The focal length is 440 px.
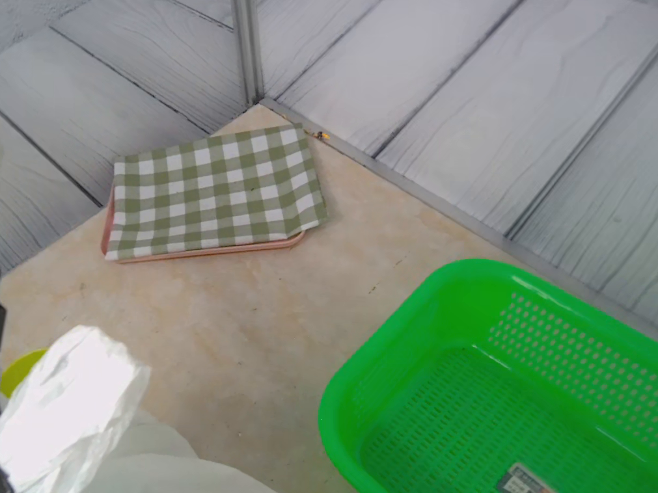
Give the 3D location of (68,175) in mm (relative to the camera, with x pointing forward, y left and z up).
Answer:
(643, 410, 106)

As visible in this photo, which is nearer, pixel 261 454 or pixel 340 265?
pixel 261 454

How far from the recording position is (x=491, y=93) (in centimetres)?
58.3

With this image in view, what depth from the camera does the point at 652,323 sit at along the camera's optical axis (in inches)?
22.28

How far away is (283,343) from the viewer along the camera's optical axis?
1.697 ft

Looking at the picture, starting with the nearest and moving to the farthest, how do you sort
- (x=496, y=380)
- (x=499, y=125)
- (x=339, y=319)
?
(x=496, y=380) → (x=339, y=319) → (x=499, y=125)

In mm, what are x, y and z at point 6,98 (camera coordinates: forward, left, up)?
(542, 429, 187)

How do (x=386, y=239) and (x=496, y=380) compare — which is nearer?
(x=496, y=380)

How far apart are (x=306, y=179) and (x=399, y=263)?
17.9cm

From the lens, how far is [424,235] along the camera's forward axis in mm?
622

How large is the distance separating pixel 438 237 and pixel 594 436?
0.870 ft

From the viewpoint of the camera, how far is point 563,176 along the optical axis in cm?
57.2

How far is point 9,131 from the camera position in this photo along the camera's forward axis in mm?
553

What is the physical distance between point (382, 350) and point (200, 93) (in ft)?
1.85

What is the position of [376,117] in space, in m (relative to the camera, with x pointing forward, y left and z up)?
(0.701, -0.058, 0.167)

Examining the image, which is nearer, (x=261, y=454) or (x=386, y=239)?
(x=261, y=454)

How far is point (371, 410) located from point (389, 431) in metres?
0.03

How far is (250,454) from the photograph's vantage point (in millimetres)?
433

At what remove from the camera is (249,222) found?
2.045 ft

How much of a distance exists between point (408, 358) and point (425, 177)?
1.000 ft

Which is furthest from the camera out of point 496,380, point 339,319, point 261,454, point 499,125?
point 499,125

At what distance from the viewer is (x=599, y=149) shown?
0.54 metres

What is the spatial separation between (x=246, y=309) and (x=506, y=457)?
313mm
